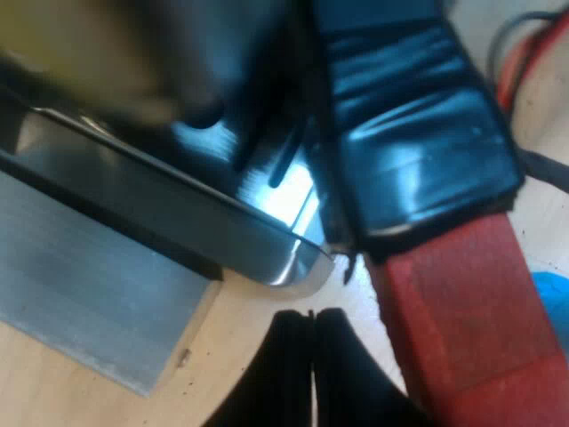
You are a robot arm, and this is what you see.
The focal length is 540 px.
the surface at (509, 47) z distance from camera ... 27.8 centimeters
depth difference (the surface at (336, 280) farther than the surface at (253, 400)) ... 18.0 centimeters
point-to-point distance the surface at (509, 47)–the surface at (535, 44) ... 1.4 centimeters
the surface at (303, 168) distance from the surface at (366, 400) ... 13.8 centimeters
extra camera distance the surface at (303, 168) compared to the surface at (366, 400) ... 12.9 centimeters
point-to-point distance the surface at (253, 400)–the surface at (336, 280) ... 18.2 centimeters
